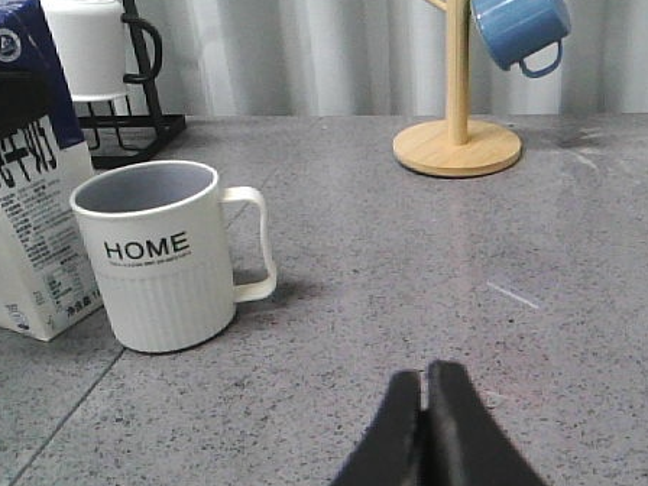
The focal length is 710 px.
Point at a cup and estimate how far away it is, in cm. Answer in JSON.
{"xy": [149, 259], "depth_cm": 40.1}
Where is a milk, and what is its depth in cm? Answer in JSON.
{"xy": [15, 187], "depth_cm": 41.7}
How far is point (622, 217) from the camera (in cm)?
56.6
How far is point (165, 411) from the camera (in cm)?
38.7
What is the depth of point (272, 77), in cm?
85.6
